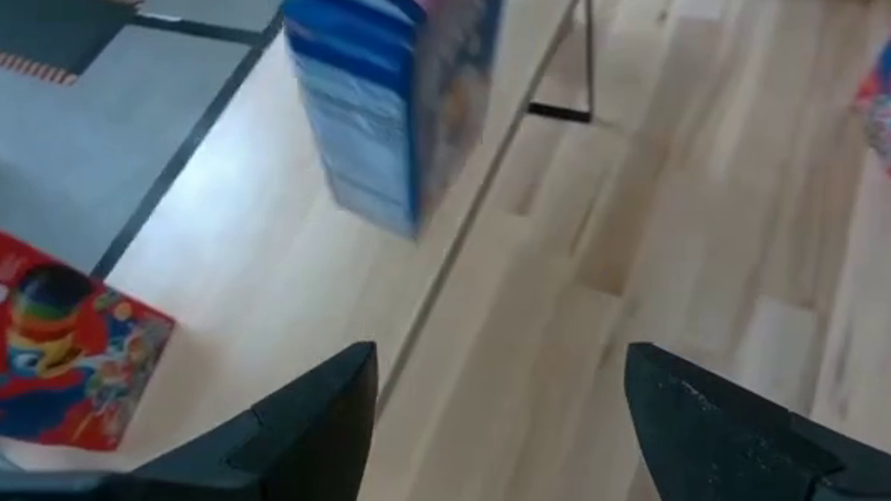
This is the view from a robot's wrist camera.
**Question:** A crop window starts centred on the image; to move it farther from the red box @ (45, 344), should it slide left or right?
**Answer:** right

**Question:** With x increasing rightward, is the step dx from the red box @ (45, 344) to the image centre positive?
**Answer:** yes

